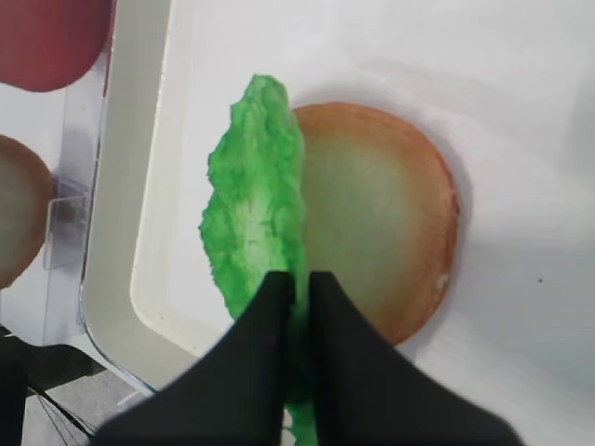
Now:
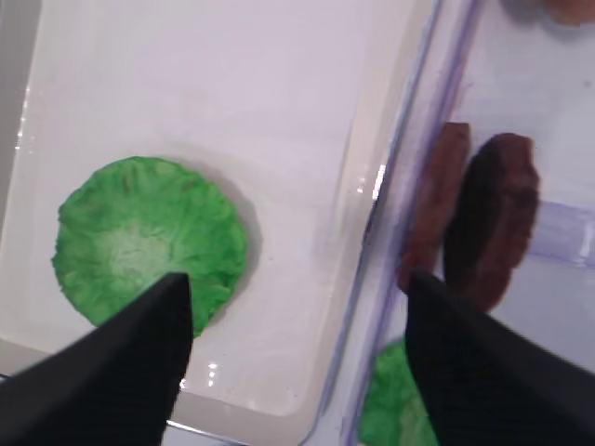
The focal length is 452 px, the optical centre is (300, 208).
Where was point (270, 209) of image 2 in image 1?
[545, 185]
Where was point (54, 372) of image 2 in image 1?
on the gripper
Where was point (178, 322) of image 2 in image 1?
on the gripper
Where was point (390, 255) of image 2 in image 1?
out of view
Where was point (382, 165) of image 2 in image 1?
out of view
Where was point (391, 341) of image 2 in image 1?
out of view
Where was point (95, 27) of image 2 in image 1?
out of view
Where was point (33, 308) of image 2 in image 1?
[175, 289]
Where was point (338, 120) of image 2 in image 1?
out of view
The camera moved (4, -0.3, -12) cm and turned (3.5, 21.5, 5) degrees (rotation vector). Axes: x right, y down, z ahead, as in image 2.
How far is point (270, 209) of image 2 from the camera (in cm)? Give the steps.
Match in image 1: (545, 185)
Lens distortion: small
With the camera's turn undone = (545, 185) rotated by (-3.5, -21.5, -5) degrees = (354, 202)
Disparity in x = 354 − 270 = 84 px
Pixels from centre = 354 − 300 = 54 px
Depth = (focal length × move right − pixels from centre × move ahead) / disparity = (452 × 4 − 54 × (-12)) / 84 = (1808 − (-648)) / 84 = 2456 / 84 = 29.2 cm
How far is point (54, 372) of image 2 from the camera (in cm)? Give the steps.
Match in image 1: it moves with the camera, so can't triangulate
Estimated depth ≈ 7.2 cm
